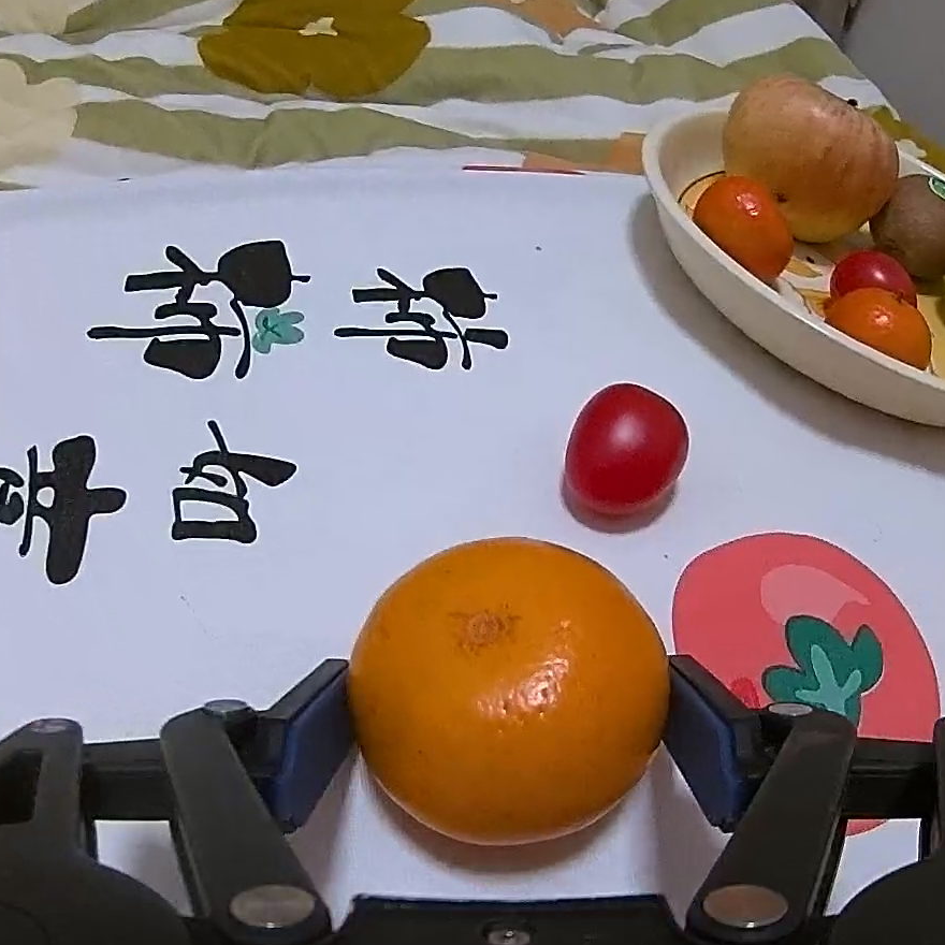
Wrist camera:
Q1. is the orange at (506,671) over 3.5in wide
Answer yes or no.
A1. No

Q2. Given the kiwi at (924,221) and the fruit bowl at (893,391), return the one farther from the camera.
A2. kiwi

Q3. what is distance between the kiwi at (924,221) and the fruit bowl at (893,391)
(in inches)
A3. 4

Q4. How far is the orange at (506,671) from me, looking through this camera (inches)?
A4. 5

